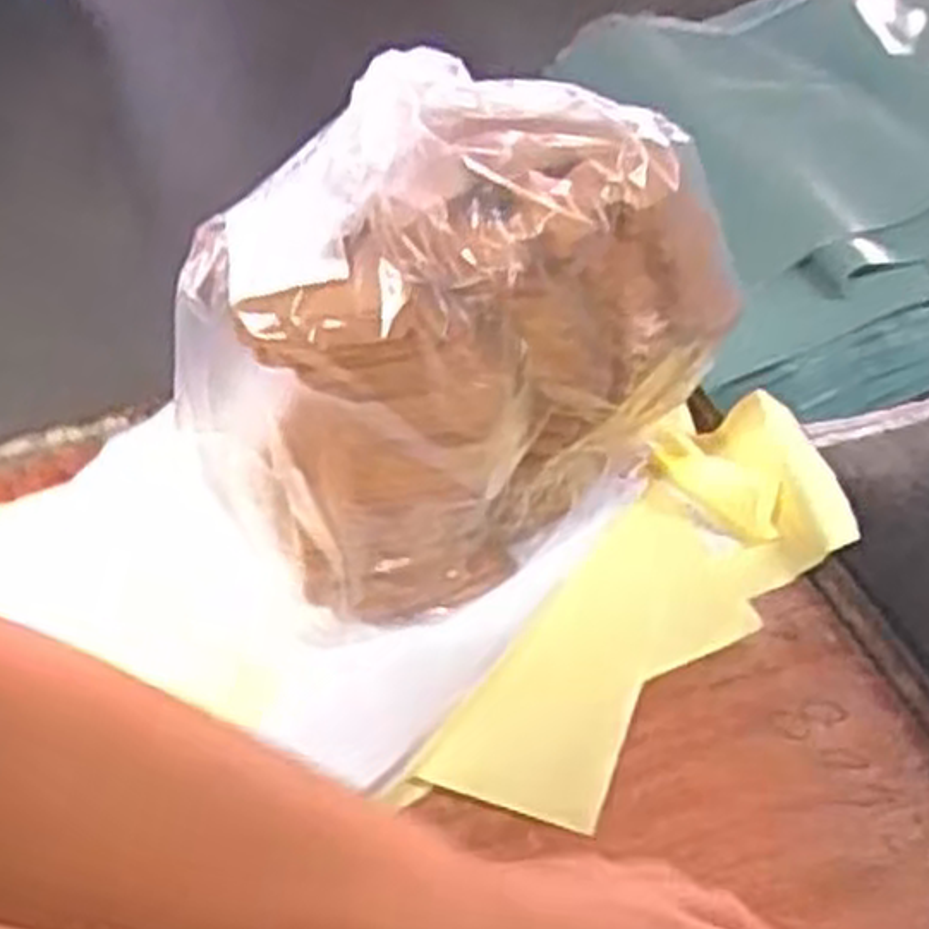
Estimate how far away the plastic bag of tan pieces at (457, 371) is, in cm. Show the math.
Opposite edges: (240, 520), (658, 113)
Real size: about 27.9 cm
Size in the image = sqrt((658 - 240)^2 + (520 - 113)^2) = 583 px
Focal length: about 1310 px
Distance from the camera = focal length * real size / size in the image = 1310 * 27.9 / 583 = 62.7 cm
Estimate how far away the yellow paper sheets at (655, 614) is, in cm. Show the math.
Opposite edges: (771, 398), (405, 801)
Real size: about 28.2 cm
Size in the image = sqrt((771 - 405)^2 + (801 - 398)^2) = 544 px
Distance from the camera = focal length * real size / size in the image = 1310 * 28.2 / 544 = 67.9 cm
